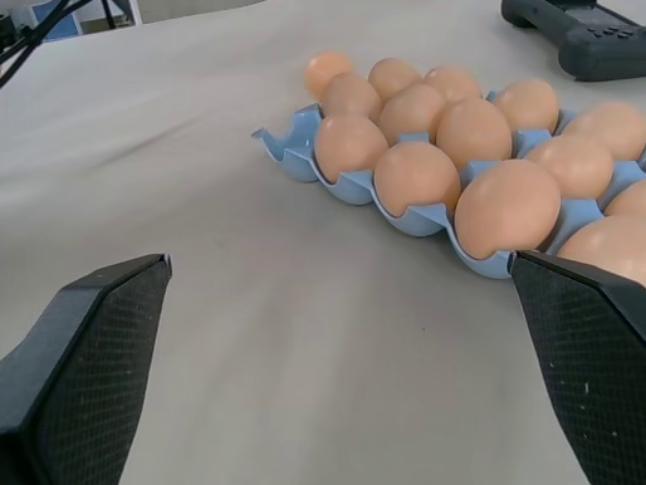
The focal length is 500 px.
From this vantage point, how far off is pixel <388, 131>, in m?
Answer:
0.309 metres
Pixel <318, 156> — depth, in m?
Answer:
0.287 metres
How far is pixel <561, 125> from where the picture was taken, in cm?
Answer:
30.3 centimetres
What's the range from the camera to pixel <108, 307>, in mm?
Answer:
74 millimetres
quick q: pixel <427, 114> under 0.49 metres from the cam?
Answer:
yes
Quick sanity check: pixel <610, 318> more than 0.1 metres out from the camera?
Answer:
no
